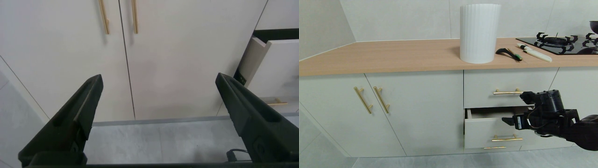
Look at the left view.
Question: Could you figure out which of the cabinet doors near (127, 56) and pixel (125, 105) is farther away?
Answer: pixel (125, 105)

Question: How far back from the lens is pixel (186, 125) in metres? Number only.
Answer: 0.822

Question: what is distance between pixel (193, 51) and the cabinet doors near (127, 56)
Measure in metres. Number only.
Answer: 0.217

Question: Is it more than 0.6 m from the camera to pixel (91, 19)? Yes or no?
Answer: no

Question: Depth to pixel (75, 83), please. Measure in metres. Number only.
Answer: 0.561

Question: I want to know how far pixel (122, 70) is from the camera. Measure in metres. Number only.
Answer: 0.532

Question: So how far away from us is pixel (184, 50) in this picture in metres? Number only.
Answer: 0.495

